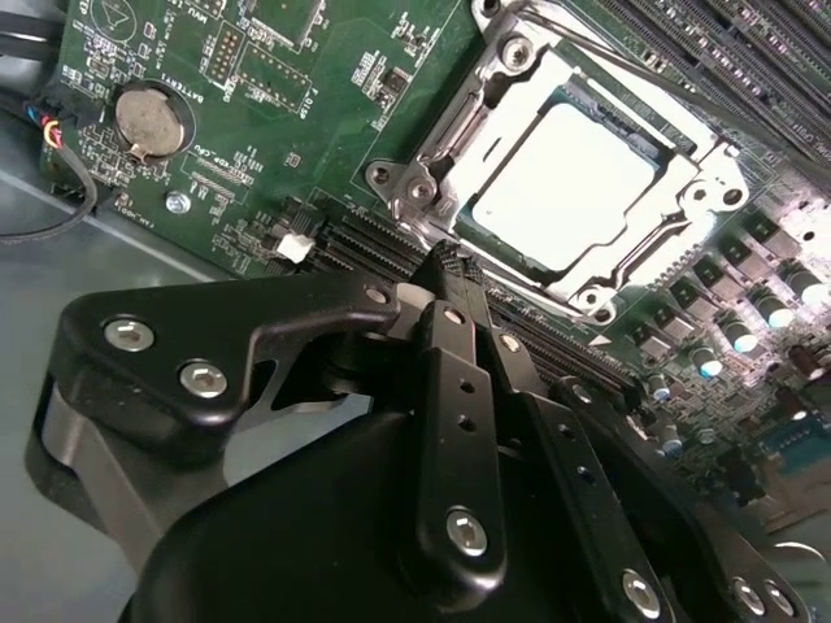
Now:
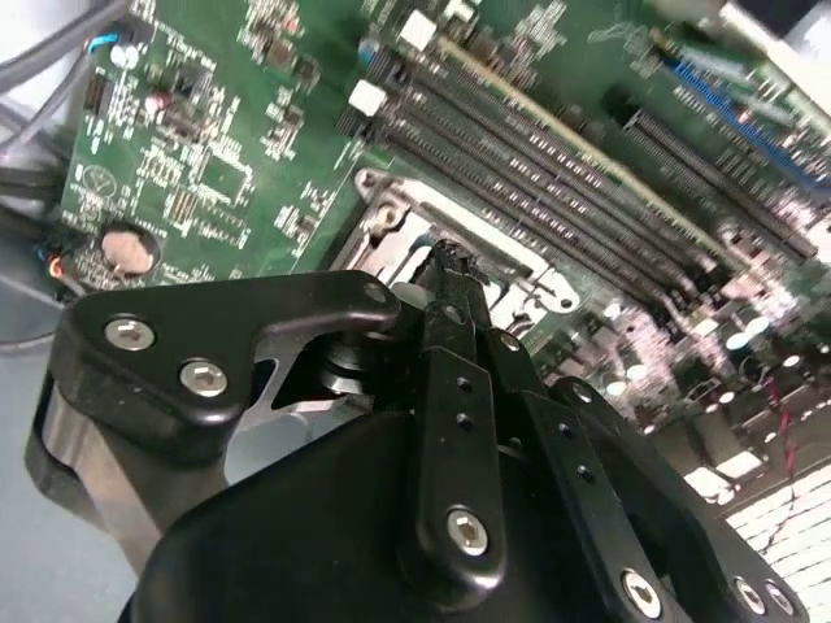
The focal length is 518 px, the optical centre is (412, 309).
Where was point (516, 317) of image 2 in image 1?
[665, 216]
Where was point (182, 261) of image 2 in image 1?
[222, 140]
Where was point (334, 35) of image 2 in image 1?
out of view
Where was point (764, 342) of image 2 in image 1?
out of view
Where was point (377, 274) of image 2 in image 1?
[488, 150]
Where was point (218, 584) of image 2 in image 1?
on the gripper
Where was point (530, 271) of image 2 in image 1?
[693, 148]
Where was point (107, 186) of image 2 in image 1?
[124, 23]
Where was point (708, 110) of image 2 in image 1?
out of view
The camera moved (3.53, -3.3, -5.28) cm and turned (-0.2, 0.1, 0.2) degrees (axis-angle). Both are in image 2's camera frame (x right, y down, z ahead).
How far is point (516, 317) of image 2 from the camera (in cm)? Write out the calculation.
Same point in image 1: (665, 216)
Lens distortion: small
Corrected for the turn = (665, 216) rotated by (0.2, -0.1, -0.2) degrees = (664, 213)
Parallax in x = 664 - 516 = 148 px
Pixels from centre = 664 - 412 = 252 px
Depth = (focal length * move right - pixels from centre * move ahead) / parallax = (518 * 3.53 - 252 * (-5.28)) / 148 = (1828.54 - (-1330.56)) / 148 = 3159.1 / 148 = 21.3 cm
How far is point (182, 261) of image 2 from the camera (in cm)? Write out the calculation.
Same point in image 1: (222, 140)
Lens distortion: small
Corrected for the turn = (222, 140) rotated by (0.2, -0.1, -0.2) degrees = (220, 139)
Parallax in y = 139 - 261 = -122 px
Pixels from centre = 139 - 309 = -170 px
Depth = (focal length * move down - pixels from centre * move ahead) / parallax = (518 * (-3.3) - (-170) * (-5.28)) / (-122) = (-1709.4 - 897.6) / (-122) = -2607 / (-122) = 21.4 cm
